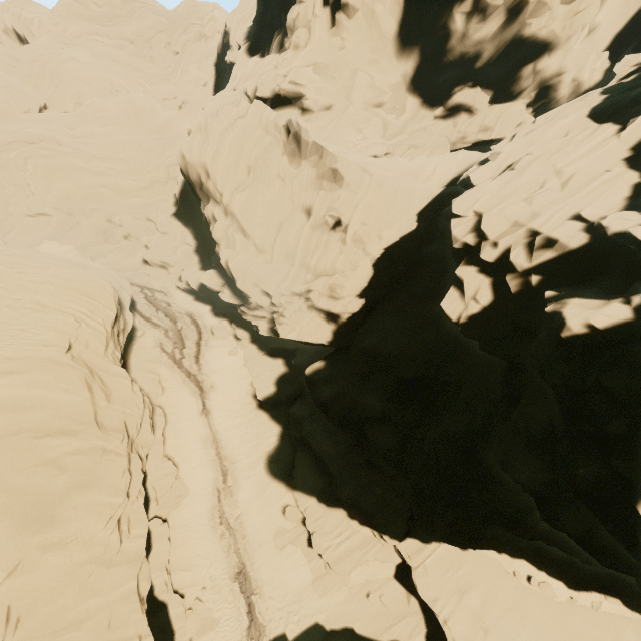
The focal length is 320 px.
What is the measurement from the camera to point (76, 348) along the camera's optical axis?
14.6 meters

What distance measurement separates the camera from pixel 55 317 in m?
14.6

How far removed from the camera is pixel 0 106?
31.6m

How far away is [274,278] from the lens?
23.6 metres

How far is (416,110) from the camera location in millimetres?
26969

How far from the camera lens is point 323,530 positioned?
19844 mm

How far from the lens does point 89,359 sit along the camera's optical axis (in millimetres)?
15102

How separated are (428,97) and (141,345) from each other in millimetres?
30992

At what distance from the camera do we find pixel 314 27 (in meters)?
21.0

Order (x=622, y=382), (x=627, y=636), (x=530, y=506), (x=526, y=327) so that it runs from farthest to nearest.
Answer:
(x=627, y=636) > (x=530, y=506) > (x=526, y=327) > (x=622, y=382)

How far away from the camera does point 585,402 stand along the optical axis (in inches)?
298

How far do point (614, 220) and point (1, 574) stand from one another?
2118 centimetres

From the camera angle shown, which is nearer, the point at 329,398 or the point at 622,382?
the point at 622,382

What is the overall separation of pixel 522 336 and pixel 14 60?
213 feet

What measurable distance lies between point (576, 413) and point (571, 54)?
27.6m

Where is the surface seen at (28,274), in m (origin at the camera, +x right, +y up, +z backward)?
(-14.60, 2.28, -16.03)

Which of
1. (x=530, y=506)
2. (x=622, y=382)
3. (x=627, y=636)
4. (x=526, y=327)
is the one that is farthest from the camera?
(x=627, y=636)

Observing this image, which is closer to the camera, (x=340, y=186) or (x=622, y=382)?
(x=622, y=382)

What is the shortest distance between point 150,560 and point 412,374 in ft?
55.1

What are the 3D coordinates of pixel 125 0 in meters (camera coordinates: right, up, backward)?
(-26.21, 43.06, -43.12)

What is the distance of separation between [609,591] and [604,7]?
126ft

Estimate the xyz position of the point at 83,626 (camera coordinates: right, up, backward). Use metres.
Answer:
(-7.97, -10.30, -10.79)

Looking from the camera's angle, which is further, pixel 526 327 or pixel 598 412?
pixel 526 327
